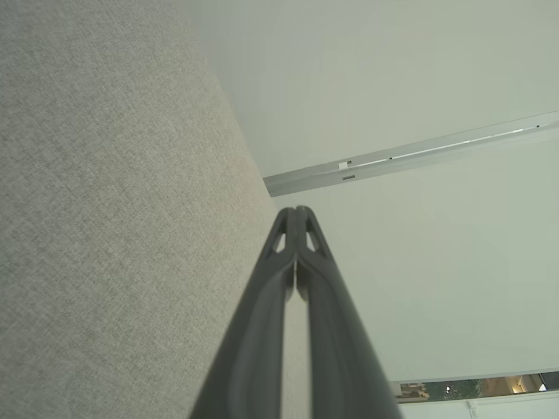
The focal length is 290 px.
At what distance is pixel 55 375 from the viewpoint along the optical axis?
134 millimetres

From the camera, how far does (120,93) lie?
0.635ft

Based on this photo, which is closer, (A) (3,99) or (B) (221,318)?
(A) (3,99)

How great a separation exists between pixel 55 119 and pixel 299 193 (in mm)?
695

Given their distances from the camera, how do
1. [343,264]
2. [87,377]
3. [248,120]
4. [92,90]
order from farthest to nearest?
1. [343,264]
2. [248,120]
3. [92,90]
4. [87,377]

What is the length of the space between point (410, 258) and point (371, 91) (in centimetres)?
51.0

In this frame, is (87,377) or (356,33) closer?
(87,377)

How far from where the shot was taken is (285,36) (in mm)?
596

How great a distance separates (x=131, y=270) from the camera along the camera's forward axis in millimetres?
181

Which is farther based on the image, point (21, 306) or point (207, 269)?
point (207, 269)

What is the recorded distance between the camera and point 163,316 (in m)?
0.199

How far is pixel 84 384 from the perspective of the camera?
5.75 inches

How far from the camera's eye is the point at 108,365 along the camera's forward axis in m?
0.159

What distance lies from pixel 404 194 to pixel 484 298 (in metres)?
0.467

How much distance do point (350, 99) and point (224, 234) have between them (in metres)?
0.508

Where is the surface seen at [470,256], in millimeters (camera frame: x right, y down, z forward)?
(557, 139, 807)

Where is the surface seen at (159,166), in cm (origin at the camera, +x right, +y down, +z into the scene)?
(-9.2, -3.4, 21.8)

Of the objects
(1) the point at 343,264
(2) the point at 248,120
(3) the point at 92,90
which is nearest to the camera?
(3) the point at 92,90

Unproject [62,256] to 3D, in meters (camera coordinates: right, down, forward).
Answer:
(-0.111, 0.024, 0.144)

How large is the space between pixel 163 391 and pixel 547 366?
4.653ft

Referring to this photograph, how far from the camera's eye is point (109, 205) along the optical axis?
17.2 cm

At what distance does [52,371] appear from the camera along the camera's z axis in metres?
0.134

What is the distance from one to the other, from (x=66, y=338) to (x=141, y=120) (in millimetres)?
147
